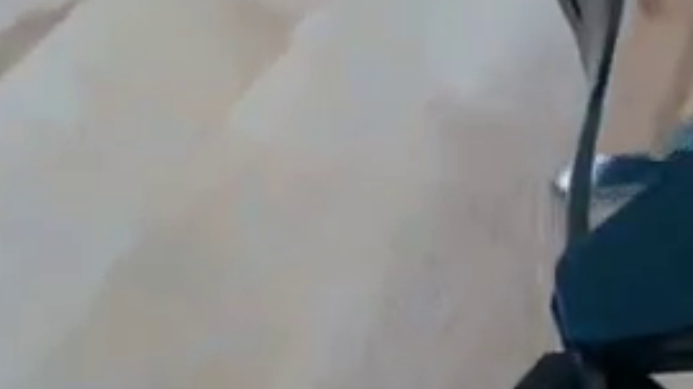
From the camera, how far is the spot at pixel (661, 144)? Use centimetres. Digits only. 30.0
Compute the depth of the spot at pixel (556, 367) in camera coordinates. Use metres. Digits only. 0.096
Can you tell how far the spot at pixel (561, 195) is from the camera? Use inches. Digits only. 10.5
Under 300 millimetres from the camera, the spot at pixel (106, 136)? Yep
